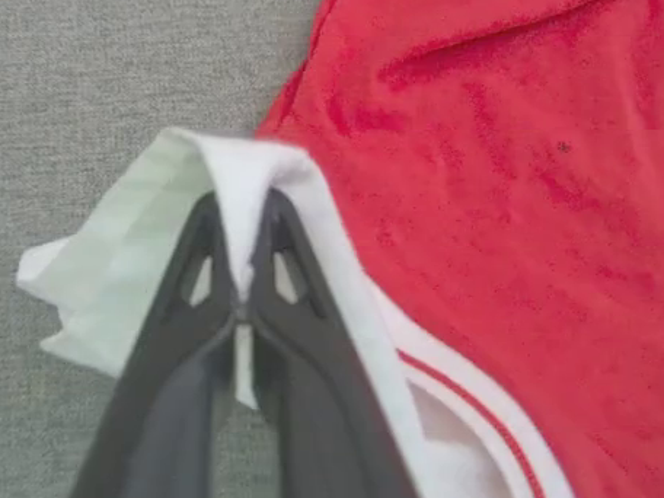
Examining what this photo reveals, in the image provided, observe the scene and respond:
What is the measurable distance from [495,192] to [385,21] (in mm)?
57

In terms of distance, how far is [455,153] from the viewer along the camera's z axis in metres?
0.197

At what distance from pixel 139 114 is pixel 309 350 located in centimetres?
12.6

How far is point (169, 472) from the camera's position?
0.217ft

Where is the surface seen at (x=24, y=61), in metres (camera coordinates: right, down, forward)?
(-0.084, -0.051, 0.181)

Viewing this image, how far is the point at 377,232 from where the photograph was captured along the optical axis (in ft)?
0.603

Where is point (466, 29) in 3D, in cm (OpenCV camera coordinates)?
(3.8, -6.2, 20.3)

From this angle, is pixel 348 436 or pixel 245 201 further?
pixel 245 201

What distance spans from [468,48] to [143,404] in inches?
6.45

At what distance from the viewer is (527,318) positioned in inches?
7.52

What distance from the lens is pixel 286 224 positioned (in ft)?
0.312

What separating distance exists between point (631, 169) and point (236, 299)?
0.154m

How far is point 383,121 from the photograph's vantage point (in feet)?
0.634

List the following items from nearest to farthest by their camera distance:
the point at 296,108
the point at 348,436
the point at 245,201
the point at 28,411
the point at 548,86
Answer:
the point at 348,436
the point at 245,201
the point at 28,411
the point at 296,108
the point at 548,86

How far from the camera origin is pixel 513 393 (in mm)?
179

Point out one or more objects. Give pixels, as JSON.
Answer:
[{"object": "white sleeve", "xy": [452, 450]}]

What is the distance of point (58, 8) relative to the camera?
0.187 meters

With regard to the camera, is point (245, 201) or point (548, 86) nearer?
point (245, 201)
